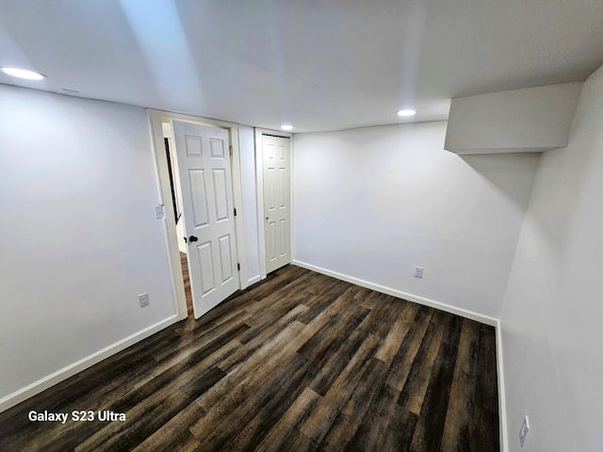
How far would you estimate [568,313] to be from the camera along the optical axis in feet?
3.29

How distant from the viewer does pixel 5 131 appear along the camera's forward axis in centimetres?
147

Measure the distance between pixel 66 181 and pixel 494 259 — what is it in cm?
372

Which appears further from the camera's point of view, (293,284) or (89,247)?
(293,284)

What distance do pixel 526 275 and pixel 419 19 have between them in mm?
1962

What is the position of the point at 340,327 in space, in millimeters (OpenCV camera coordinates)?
(406, 1052, 2492)

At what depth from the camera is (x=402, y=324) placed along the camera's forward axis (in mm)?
2541

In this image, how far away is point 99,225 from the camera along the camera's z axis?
74.6 inches

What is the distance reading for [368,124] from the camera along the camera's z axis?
2.74m

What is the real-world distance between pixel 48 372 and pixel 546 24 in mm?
3315

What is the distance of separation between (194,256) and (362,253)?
2.09 m

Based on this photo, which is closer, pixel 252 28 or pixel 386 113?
pixel 252 28

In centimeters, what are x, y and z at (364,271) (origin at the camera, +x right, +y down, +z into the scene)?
(86, 63, 331)

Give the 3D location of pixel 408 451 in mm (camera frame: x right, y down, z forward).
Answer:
(633, 1336, 1421)

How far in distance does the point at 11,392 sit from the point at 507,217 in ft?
13.6

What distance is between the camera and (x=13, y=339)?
1622mm

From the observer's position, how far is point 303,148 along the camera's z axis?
3.52m

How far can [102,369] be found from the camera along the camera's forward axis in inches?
76.6

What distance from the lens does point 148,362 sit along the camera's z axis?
2027mm

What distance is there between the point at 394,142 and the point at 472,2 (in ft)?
7.21

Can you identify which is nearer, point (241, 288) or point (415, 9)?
point (415, 9)

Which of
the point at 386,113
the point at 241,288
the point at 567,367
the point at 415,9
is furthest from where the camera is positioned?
the point at 241,288

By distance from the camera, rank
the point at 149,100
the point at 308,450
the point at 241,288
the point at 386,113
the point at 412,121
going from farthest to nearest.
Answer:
the point at 241,288, the point at 412,121, the point at 386,113, the point at 149,100, the point at 308,450
